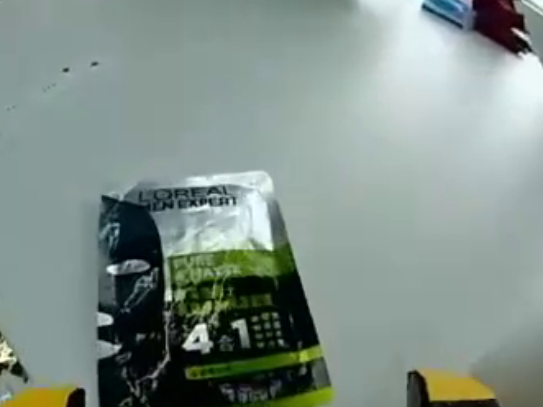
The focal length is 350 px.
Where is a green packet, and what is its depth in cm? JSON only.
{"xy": [209, 343], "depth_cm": 17.1}
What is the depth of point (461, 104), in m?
0.37
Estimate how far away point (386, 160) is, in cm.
27.7
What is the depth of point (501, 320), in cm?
18.9
